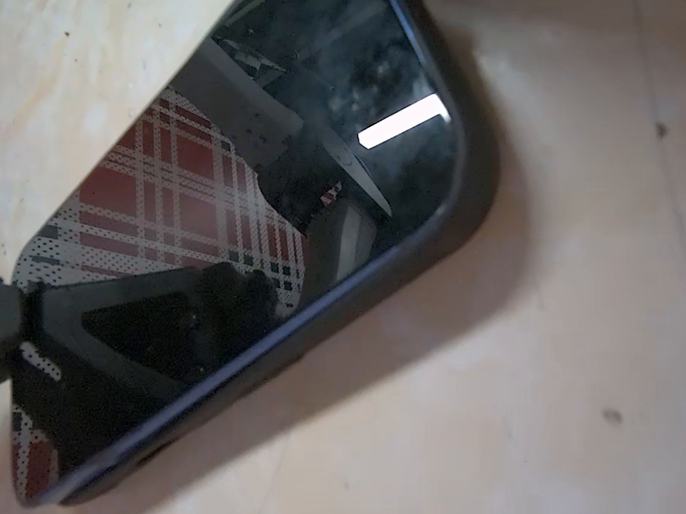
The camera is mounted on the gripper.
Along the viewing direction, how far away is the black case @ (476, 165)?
72 millimetres
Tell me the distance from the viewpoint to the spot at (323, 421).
91 millimetres
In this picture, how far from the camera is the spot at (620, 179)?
63 millimetres
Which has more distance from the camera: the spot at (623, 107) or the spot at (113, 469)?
the spot at (113, 469)
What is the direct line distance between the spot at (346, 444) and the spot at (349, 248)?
31 millimetres
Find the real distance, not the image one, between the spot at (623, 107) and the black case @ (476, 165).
21 millimetres
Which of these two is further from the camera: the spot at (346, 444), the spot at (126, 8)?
the spot at (126, 8)
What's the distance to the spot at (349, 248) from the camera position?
80 millimetres
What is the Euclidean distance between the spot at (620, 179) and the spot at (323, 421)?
61 millimetres
